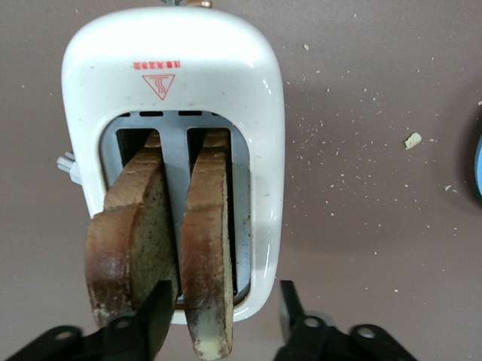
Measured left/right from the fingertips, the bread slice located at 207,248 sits 0.2 in to the left.
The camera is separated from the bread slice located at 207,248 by 4.9 in.
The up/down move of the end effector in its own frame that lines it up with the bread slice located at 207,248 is 1.5 in up.
